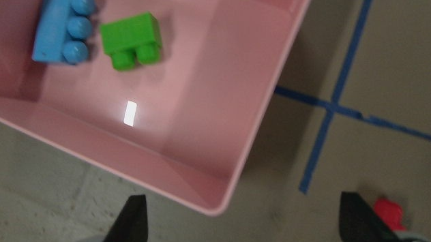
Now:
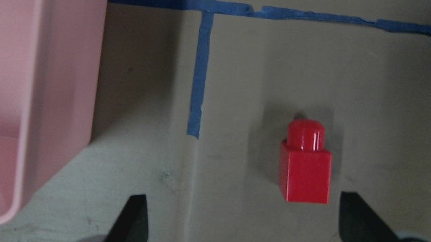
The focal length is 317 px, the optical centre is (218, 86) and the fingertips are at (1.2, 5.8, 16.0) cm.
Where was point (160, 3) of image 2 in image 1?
[300, 98]
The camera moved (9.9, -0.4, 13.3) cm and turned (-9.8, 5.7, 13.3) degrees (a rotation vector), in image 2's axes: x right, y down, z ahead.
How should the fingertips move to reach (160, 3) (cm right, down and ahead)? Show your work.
Same point in image 1: (300, 98)
Lens distortion: small
With the camera's turn undone = (300, 98) rotated by (9.8, -5.7, -13.3) degrees = (262, 29)
Shift in x = 262 - 160 = 102 px
Pixels from centre = 262 - 218 = 44 px
Depth = (focal length · move right - pixels from centre · move ahead) / shift = (317 · 9.9 - 44 · 13.3) / 102 = (3138.3 - 585.2) / 102 = 2553.1 / 102 = 25.0 cm
Right of the camera = (x - centre x) · depth / focal length = (160 - 218) · 25.0 / 317 = -4.6 cm
Down from the camera = (y - centre y) · depth / focal length = (3 - 86) · 25.0 / 317 = -6.5 cm
From the fingertips = (right, down, depth) - fingertips = (-4.6, -6.5, 25.0) - (1.2, 5.8, 16.0) = (-5.8, -12.3, 9.0) cm
Would closing now pinch that exact spot? no
